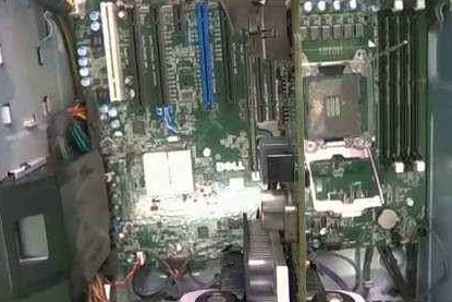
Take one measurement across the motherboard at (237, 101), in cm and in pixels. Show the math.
True size ≈ 30.7 cm
Opposite edges: (99, 125), (424, 71)
Size in pixels = √((424 − 99)² + (125 − 71)²) = 329 px
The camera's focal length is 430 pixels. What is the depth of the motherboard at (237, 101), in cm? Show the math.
Distance = focal length × true size / size in pixels = 430 × 30.7 / 329 = 40.1 cm
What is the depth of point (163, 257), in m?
0.419
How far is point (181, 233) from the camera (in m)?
0.416
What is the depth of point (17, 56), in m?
0.295
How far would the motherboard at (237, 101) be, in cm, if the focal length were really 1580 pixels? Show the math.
Distance = focal length × true size / size in pixels = 1580 × 30.7 / 329 = 147.4 cm
